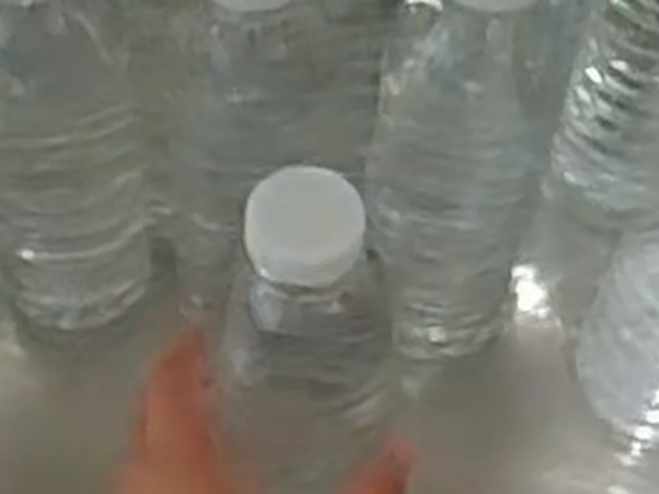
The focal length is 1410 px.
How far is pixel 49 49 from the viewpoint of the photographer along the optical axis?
455 mm

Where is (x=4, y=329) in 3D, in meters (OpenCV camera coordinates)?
(-0.137, 0.035, 0.589)

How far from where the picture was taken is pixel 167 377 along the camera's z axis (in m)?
0.443

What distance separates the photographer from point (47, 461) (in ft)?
1.917

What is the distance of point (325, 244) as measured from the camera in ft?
1.212

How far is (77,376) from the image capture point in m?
0.593

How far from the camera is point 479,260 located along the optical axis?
1.906ft

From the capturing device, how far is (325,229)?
0.369 metres

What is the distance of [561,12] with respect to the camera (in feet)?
1.637

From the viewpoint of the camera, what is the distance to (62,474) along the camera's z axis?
0.585 meters
